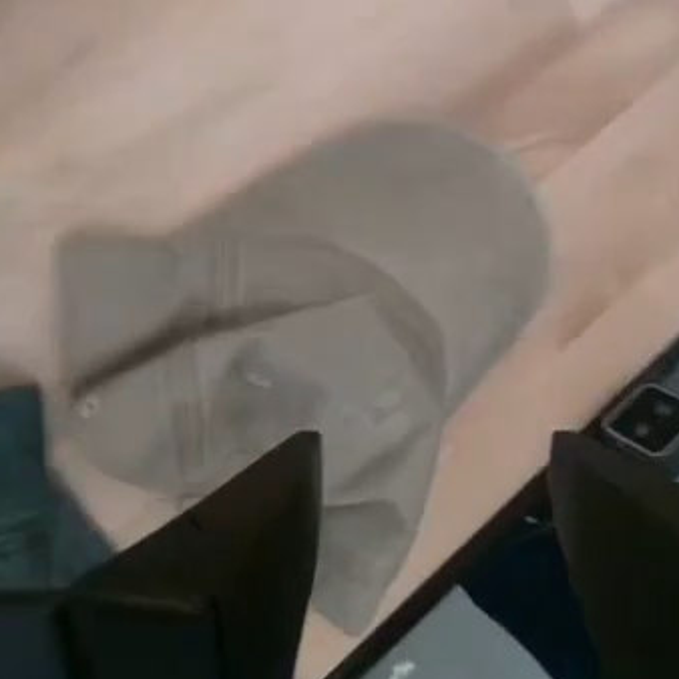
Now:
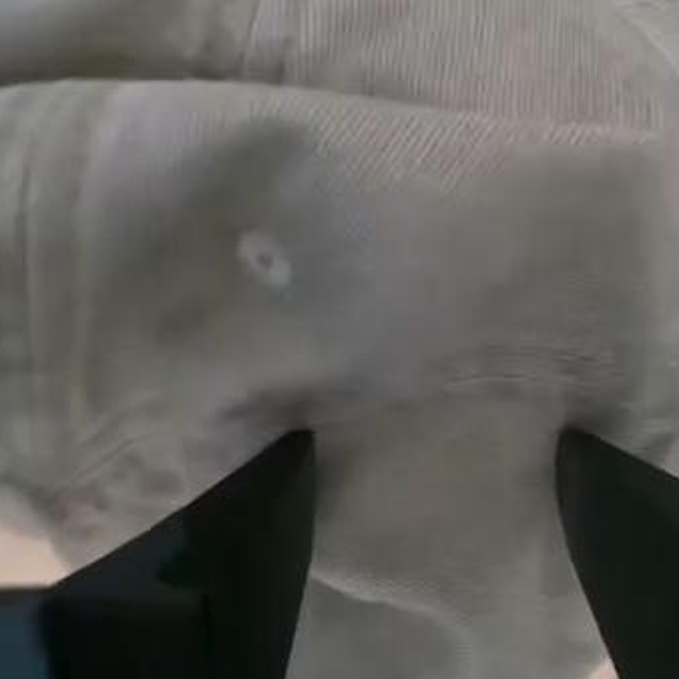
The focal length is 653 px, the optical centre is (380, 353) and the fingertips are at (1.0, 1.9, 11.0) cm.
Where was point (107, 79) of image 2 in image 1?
[189, 339]
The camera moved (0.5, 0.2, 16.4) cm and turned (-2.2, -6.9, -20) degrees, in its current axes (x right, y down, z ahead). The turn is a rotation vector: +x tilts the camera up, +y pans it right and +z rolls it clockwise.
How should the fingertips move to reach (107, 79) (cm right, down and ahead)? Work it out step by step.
Match in image 1: (189, 339)
Lens distortion: small
With the camera's turn undone = (189, 339) rotated by (2.2, 6.9, 20) degrees = (290, 265)
Parallax in y = 265 − 79 = 186 px
Pixels from centre = 265 − 353 = -88 px
Depth = (focal length × move down − pixels from centre × move ahead) ÷ parallax = (653 × 0.2 − (-88) × 16.4) ÷ 186 = (130.6 − (-1443.2)) ÷ 186 = 1573.8 ÷ 186 = 8.5 cm
Right of the camera = (x − centre x) × depth ÷ focal length = (107 − 380) × 8.5 ÷ 653 = -3.6 cm
Down from the camera = (y − centre y) × depth ÷ focal length = (79 − 353) × 8.5 ÷ 653 = -3.6 cm
From the fingertips = (right, down, depth) − fingertips = (-3.6, -3.6, 8.5) − (1.0, 1.9, 11.0) = (-4.6, -5.5, -2.5) cm
If I closed now, would that point be between the fingertips? no
